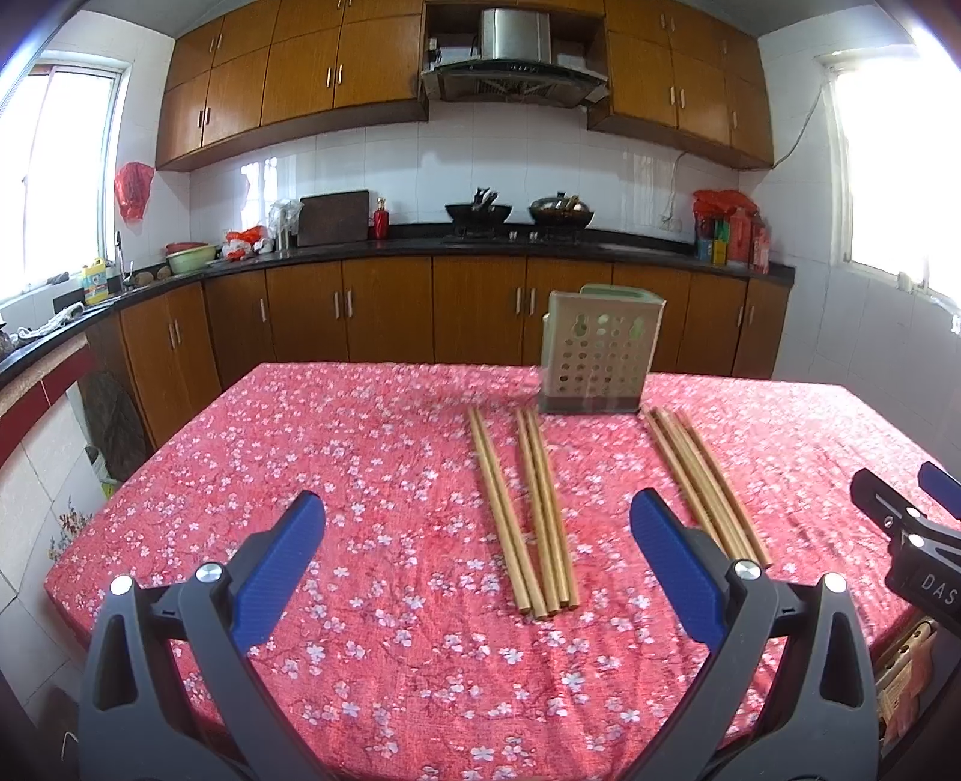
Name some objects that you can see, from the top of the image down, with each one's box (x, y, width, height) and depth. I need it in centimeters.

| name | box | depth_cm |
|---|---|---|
| red plastic bag | [693, 190, 67, 28] | 167.3 |
| dark cutting board | [298, 190, 72, 57] | 173.8 |
| red bottle | [373, 198, 16, 42] | 173.8 |
| black wok | [446, 204, 66, 24] | 152.3 |
| black wok | [529, 208, 65, 21] | 155.2 |
| beige plastic utensil holder | [541, 285, 124, 129] | 39.2 |
| wooden chopstick | [471, 408, 77, 210] | 29.6 |
| wooden chopstick | [516, 409, 44, 206] | 24.6 |
| wooden chopstick | [654, 409, 96, 150] | 22.3 |
| wooden chopstick | [527, 410, 53, 199] | 21.9 |
| wooden chopstick | [642, 410, 81, 138] | 35.6 |
| wooden chopstick | [679, 413, 93, 155] | 20.9 |

